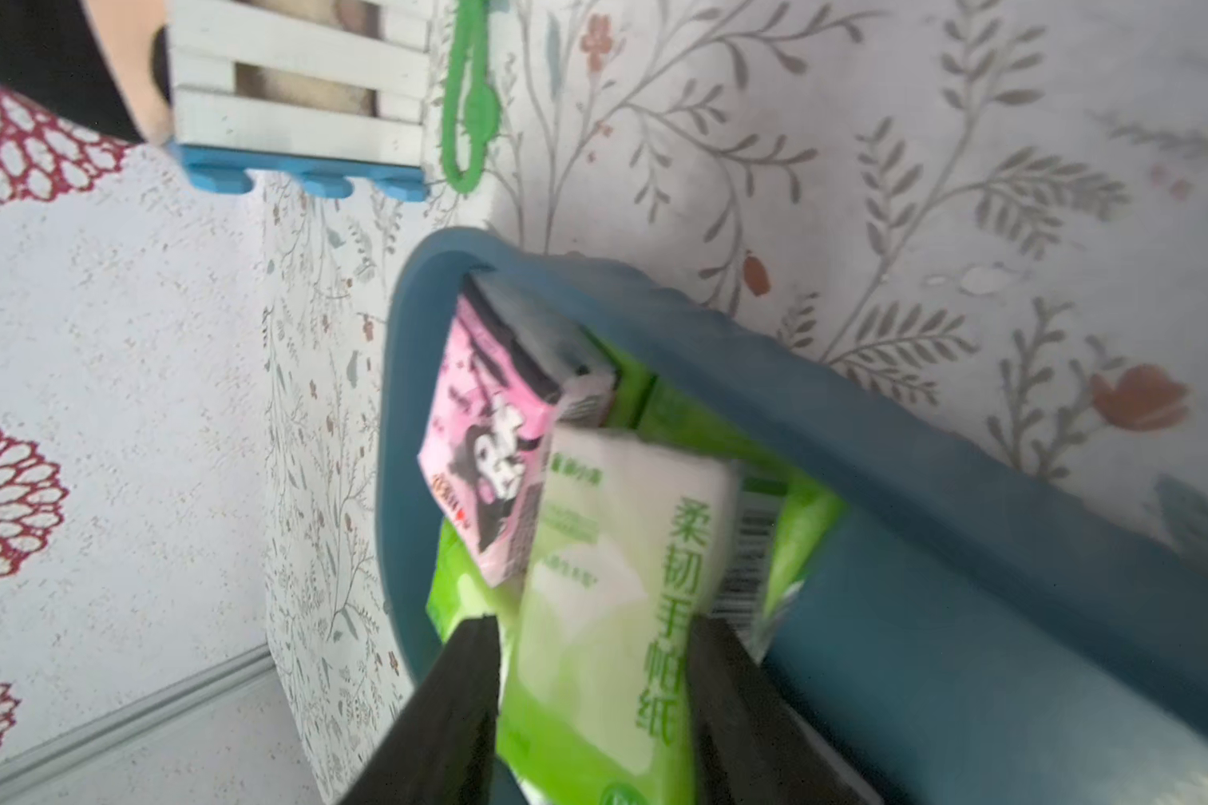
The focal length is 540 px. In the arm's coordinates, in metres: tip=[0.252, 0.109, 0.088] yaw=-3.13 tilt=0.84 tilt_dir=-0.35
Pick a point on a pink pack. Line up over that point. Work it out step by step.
Pink pack: pixel (525, 374)
Where the gripper would land: (633, 624)
Gap right in the picture ~ -0.047 m
Gap up in the picture ~ 0.036 m
Picture right, in the arm's axes = (cos(yaw), sin(yaw)) = (cos(-3.13), sin(-3.13)) = (-1.000, -0.012)
Picture up, in the arm's axes = (-sin(yaw), cos(yaw)) = (0.012, -1.000)
Move = gap right * picture right + gap up * picture up = -0.047 * (-1.000, -0.012) + 0.036 * (0.012, -1.000) = (0.047, -0.035) m
Target = tip + move = (0.252, 0.109) + (0.047, -0.035) = (0.299, 0.074) m
Length of the move = sqrt(0.047**2 + (-0.035)**2) = 0.059 m
Lined up to begin with (within 0.02 m)? 0.059 >= 0.02, so no
